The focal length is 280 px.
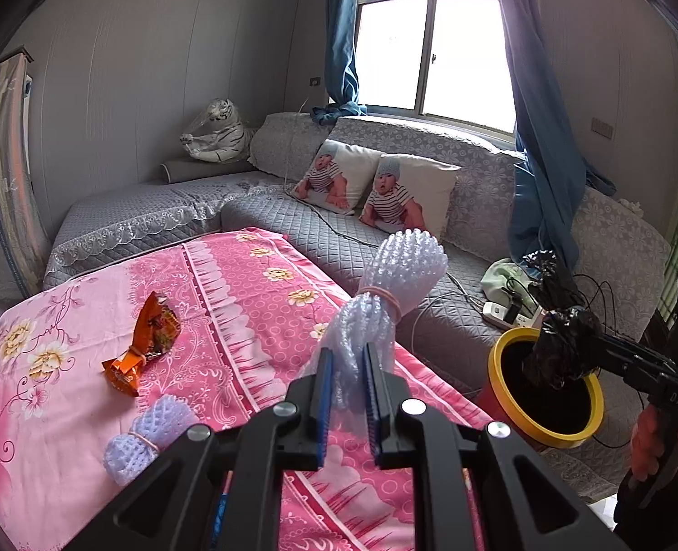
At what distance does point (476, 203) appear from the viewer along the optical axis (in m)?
1.06

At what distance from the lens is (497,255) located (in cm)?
103.4

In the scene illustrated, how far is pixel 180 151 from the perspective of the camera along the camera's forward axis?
1798mm

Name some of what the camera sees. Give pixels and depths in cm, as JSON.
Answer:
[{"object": "toy tiger", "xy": [218, 132], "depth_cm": 176.7}, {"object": "grey sofa", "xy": [346, 223], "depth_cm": 116.9}, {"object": "pink table cloth", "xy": [264, 305], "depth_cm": 41.2}, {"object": "yellow-rimmed bin", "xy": [509, 400], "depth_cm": 32.5}, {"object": "bag", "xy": [559, 341], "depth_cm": 13.3}, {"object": "orange wrapper", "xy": [146, 341], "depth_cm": 27.5}]

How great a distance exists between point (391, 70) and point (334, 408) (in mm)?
2196

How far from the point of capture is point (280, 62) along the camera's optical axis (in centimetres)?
198.2

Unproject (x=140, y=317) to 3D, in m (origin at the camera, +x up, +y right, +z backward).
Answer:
(-0.048, -0.237, -0.268)

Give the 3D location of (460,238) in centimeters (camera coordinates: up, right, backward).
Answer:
(16.4, 53.2, -113.6)

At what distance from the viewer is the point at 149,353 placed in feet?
0.93

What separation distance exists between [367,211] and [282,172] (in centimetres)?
91.0

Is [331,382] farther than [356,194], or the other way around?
[356,194]

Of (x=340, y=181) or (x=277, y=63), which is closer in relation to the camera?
(x=340, y=181)

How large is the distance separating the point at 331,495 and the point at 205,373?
0.679 ft

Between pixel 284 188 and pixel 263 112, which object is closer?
pixel 284 188

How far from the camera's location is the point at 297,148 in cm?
171.4

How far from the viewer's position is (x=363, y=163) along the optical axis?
50.50 inches

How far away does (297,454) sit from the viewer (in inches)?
2.45

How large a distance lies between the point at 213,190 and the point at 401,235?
5.121 feet
